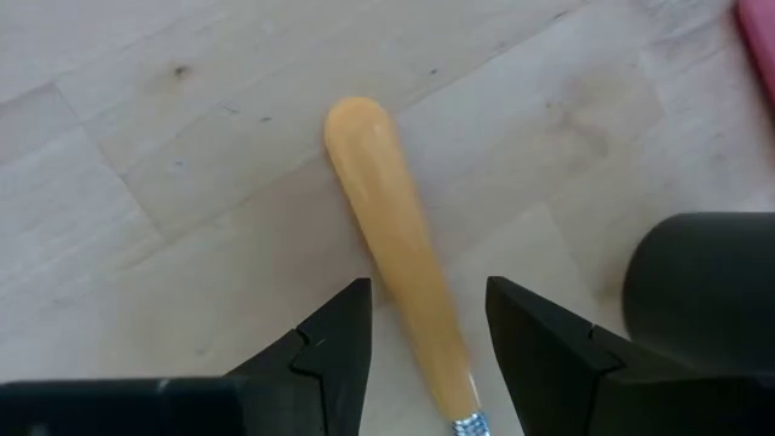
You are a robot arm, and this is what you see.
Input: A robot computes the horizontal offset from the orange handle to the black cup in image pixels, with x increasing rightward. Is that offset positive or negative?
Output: positive
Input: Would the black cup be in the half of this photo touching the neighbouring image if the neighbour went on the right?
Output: yes
